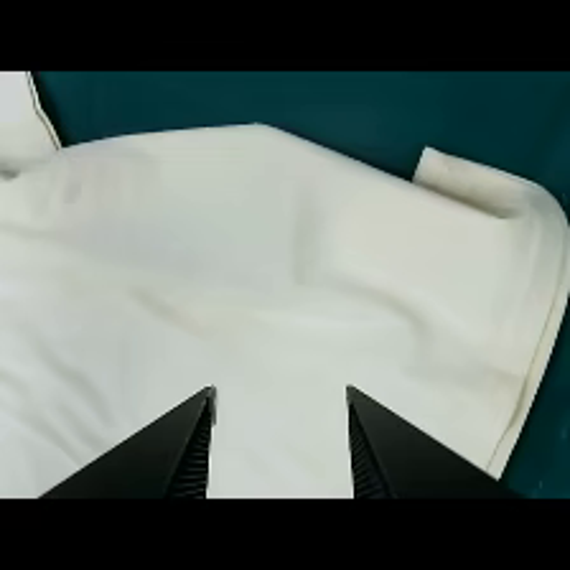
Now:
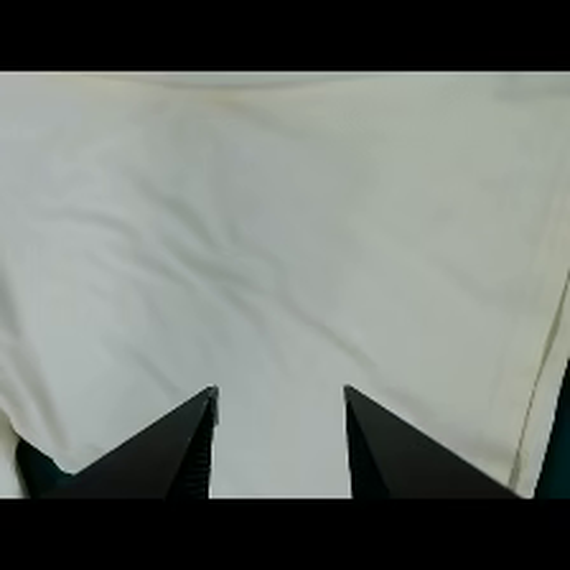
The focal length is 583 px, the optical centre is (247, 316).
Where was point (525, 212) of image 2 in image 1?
hidden
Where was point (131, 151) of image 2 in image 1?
[50, 305]
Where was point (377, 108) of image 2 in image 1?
[306, 334]
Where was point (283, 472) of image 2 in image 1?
out of view
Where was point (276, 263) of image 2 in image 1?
hidden
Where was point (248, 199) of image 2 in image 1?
[169, 386]
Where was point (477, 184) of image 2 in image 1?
hidden
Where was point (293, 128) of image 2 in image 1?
[223, 330]
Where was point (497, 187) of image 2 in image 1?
hidden
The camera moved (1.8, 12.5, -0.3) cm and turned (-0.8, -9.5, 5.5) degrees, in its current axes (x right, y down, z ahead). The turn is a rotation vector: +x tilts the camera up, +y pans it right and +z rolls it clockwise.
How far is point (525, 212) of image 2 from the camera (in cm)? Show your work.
Match in image 1: hidden, so can't triangulate
Estimated depth ≈ 31.6 cm
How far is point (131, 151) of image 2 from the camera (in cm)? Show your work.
Match in image 1: (50, 305)
Lens distortion: small
Without the rotation = (50, 305) rotated by (0.8, 9.5, -5.5) degrees = (152, 311)
Shift in y = 311 - 151 = 160 px
Pixels from centre = 311 - 316 = -5 px
Depth = (focal length × move down - pixels from centre × move ahead) / shift = (583 × 12.5 - (-5) × (-0.3)) / 160 = (7287.5 - 1.5) / 160 = 7286 / 160 = 45.5 cm
